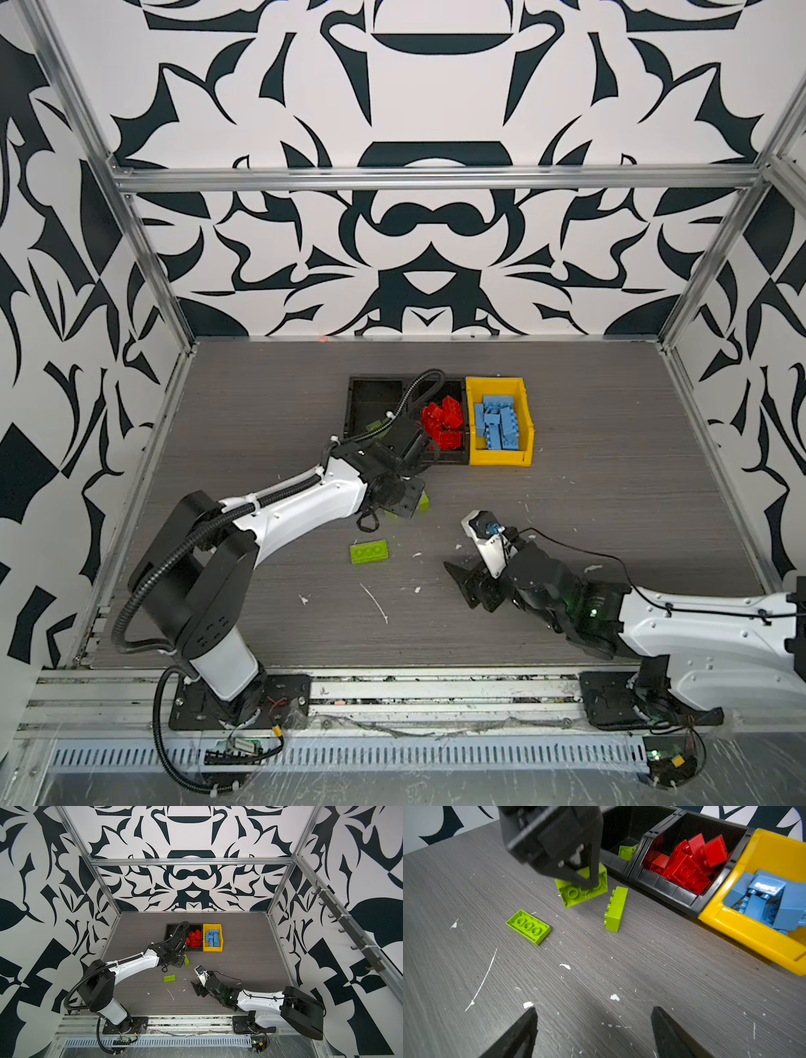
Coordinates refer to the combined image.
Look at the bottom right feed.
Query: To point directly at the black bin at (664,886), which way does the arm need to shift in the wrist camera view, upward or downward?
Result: Up.
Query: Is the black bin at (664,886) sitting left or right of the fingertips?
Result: Right.
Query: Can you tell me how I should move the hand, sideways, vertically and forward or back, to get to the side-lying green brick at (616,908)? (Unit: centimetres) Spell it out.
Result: Three centimetres to the right, then two centimetres up, then fourteen centimetres forward.
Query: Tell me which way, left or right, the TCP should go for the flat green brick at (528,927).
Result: Left.
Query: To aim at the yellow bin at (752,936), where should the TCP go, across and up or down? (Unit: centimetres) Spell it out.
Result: Twenty centimetres to the right, then zero centimetres up.
